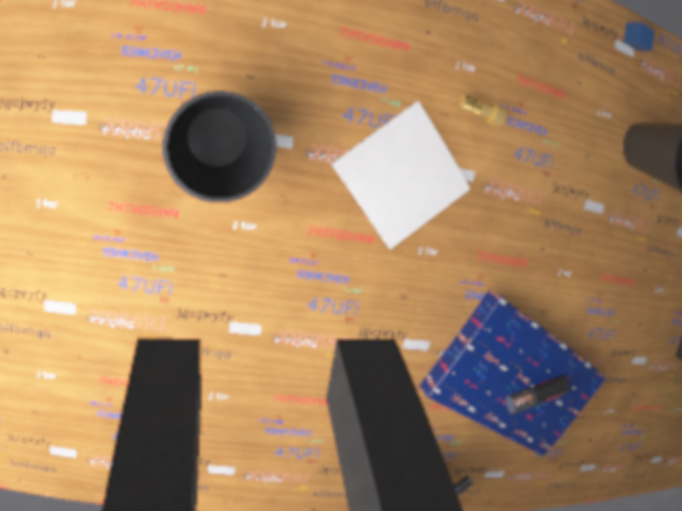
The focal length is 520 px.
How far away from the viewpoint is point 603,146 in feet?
1.604

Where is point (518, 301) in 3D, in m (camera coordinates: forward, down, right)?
(0.518, 0.045, 0.184)

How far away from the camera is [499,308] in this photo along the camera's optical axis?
0.484m

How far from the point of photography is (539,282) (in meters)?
0.518

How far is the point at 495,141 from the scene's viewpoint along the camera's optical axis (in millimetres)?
459

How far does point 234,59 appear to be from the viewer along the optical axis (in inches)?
15.12

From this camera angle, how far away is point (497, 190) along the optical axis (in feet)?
1.554

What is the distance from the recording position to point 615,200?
513 mm

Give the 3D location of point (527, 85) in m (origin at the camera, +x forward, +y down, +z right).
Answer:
(0.449, -0.155, 0.176)

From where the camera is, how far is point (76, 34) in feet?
1.133
